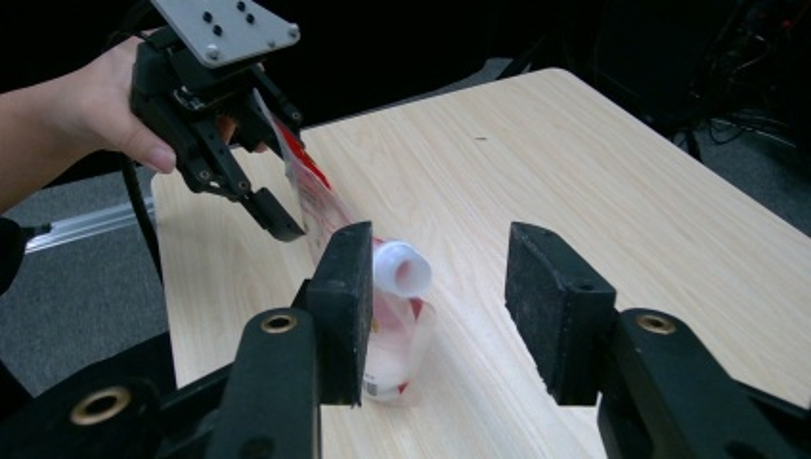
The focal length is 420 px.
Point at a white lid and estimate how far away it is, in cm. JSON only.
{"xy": [400, 268], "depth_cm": 15.5}
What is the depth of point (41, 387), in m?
0.906
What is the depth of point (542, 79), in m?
0.609
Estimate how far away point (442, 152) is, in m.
0.496
